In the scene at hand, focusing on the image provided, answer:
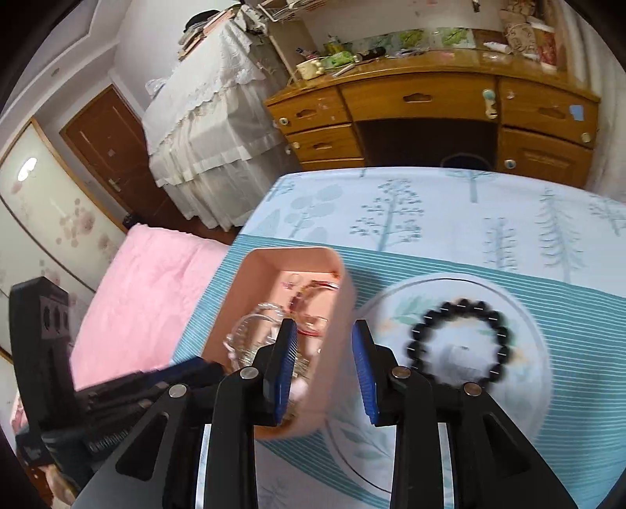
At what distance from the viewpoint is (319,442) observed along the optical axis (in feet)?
0.537

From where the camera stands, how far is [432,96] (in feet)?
1.671

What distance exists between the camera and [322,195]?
0.347 m

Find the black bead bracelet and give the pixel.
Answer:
(459, 342)

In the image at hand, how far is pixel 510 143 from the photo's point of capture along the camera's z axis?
0.476 m

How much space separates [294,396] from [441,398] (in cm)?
16.4

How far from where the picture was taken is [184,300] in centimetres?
56.4

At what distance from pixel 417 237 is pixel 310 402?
0.189 metres

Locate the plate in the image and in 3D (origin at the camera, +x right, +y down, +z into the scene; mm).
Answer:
(524, 313), at (173, 38, 150)

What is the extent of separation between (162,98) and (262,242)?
5.590ft

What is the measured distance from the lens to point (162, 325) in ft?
1.822

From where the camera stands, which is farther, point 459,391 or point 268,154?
point 268,154

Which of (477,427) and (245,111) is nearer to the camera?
(477,427)

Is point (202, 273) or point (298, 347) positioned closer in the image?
point (298, 347)

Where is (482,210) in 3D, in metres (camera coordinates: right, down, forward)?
(0.180, -0.066, 0.222)

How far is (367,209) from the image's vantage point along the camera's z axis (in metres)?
0.293

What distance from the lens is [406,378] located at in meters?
0.071

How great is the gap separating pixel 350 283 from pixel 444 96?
25.80 inches

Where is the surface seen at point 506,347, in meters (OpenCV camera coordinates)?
(0.139, 0.059, 0.137)
